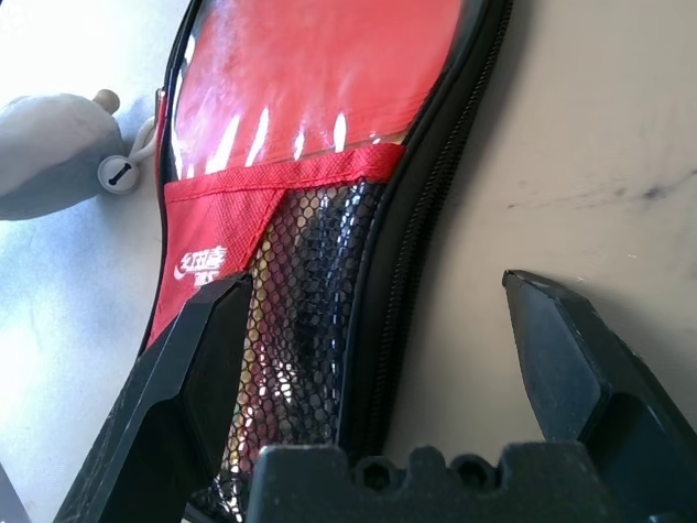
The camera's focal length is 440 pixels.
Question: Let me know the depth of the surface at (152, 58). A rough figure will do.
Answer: It's about 0.26 metres away.

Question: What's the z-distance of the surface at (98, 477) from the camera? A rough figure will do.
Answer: 0.06 metres, roughly.

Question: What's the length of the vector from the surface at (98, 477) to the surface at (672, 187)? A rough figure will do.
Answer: 0.13 metres

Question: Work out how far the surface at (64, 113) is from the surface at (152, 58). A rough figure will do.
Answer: Close to 0.06 metres.

